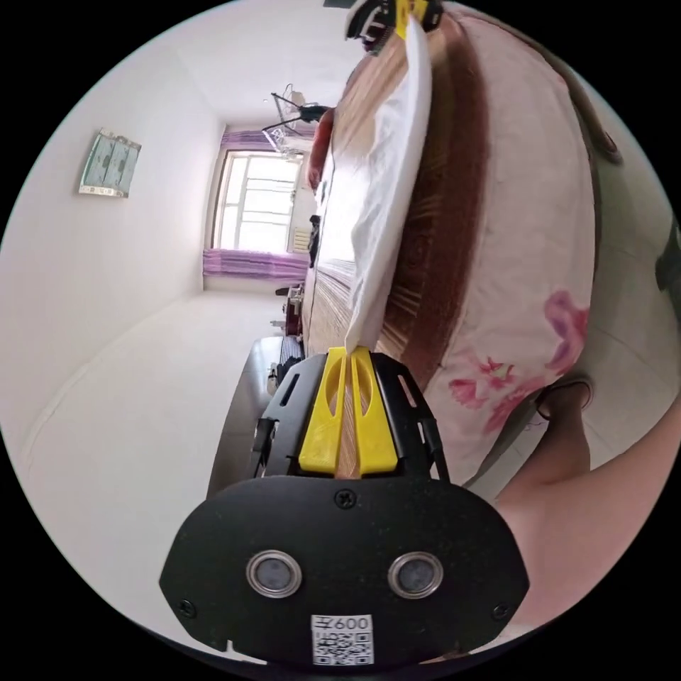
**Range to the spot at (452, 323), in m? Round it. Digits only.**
0.21

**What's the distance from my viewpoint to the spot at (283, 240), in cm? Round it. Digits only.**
422

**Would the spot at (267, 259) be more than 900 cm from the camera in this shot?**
no

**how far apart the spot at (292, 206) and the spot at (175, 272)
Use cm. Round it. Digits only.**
285

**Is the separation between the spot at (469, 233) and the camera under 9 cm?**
no

